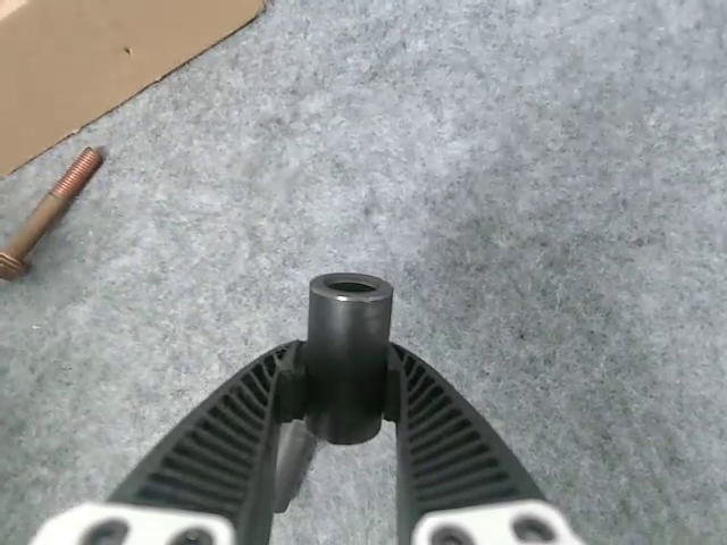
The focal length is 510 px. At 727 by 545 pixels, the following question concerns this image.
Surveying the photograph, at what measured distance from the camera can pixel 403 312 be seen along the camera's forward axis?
0.684ft

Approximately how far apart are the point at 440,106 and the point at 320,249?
83 mm

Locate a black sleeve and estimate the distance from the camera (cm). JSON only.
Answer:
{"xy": [349, 342], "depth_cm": 11.8}

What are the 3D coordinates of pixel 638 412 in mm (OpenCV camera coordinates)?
(94, 50, 182)

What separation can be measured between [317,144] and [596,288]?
13.5 cm

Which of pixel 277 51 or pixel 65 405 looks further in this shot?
pixel 277 51

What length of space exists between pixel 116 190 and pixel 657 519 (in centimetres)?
26.8

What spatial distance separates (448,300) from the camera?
20.6 centimetres

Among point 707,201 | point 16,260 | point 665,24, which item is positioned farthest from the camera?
point 16,260

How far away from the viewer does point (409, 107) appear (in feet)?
0.762

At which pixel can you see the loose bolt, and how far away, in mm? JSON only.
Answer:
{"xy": [44, 215], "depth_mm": 246}

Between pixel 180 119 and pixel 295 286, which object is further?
pixel 180 119

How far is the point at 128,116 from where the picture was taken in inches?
10.46

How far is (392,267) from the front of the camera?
214 mm

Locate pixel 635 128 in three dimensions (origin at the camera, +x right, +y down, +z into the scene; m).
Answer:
(0.106, -0.058, 0.209)

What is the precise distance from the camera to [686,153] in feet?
0.662

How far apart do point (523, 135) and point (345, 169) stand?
7.8cm

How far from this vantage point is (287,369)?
11.7cm

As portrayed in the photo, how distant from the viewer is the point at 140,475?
0.083m
